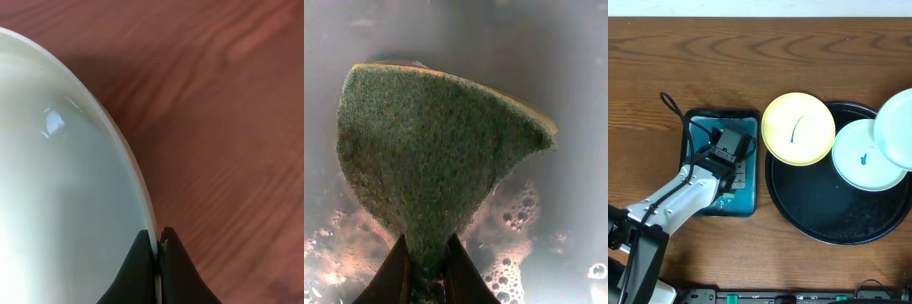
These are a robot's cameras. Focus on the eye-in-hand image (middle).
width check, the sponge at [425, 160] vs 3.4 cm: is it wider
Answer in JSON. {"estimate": true}
